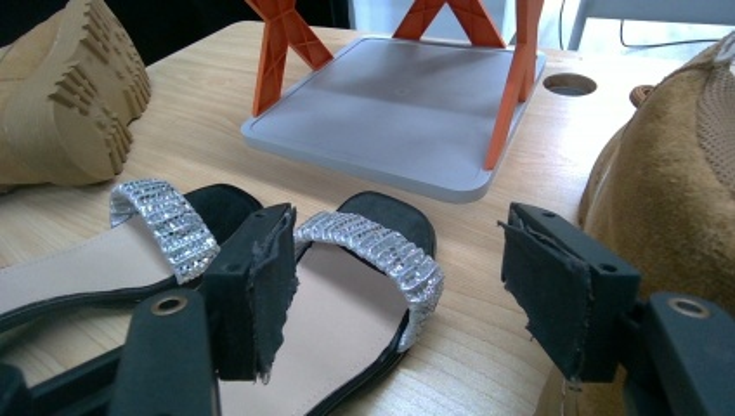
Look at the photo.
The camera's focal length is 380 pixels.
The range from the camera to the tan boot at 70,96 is 31 cm.
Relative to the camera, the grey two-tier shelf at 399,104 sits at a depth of 37 cm.
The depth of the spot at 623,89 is 37 cm.
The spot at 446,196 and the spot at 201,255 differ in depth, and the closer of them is the spot at 201,255.
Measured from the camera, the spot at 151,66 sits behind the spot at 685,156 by 46 cm.
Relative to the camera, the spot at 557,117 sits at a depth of 34 cm.
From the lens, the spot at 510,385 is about 18 cm away.
